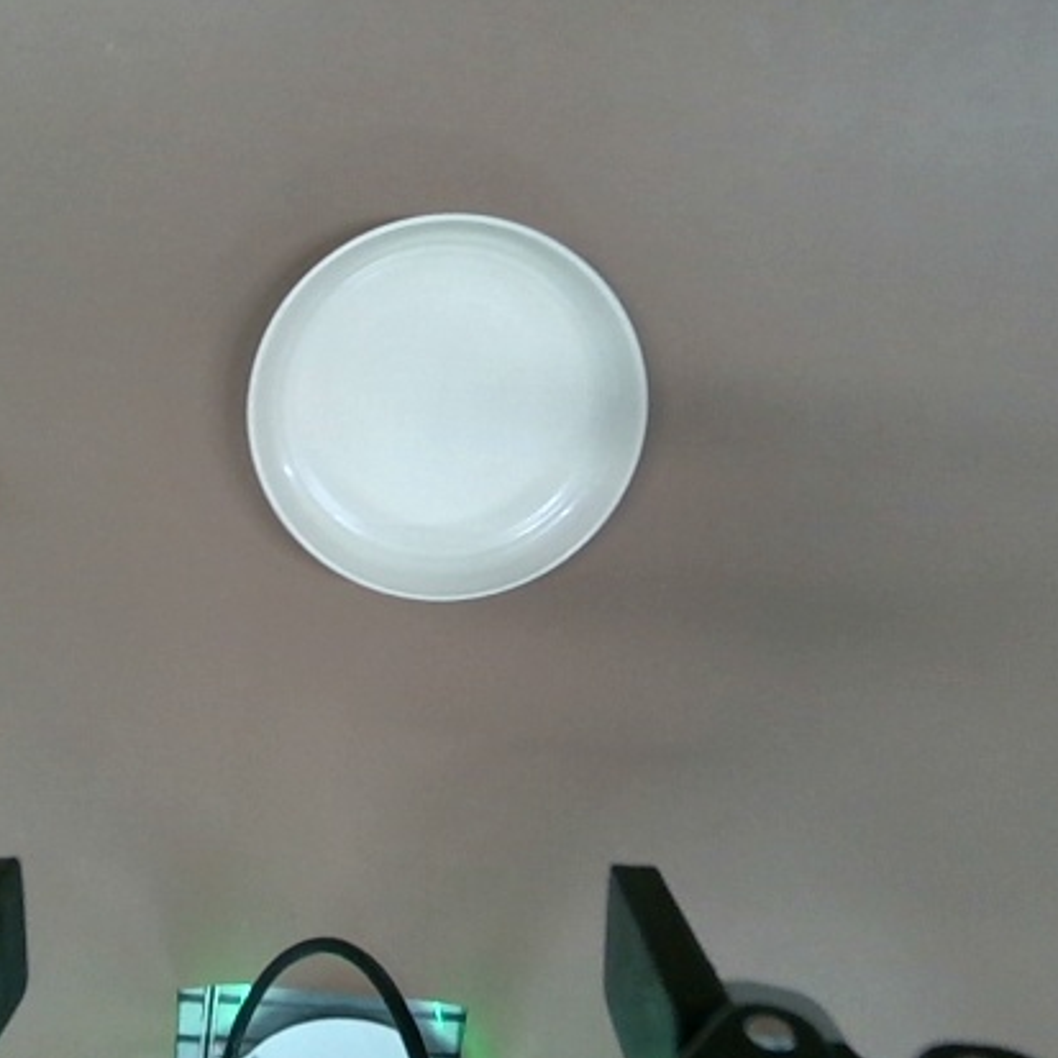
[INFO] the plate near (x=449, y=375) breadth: 198 millimetres
